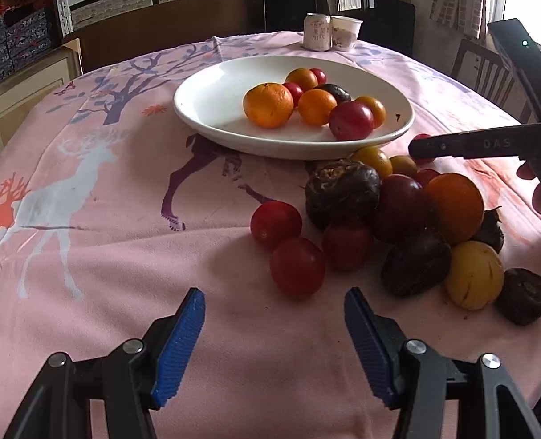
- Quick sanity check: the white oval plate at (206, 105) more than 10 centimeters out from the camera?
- yes
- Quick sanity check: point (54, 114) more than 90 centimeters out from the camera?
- no
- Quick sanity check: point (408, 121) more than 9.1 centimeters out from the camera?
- yes
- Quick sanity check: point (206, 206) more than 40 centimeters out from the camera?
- no
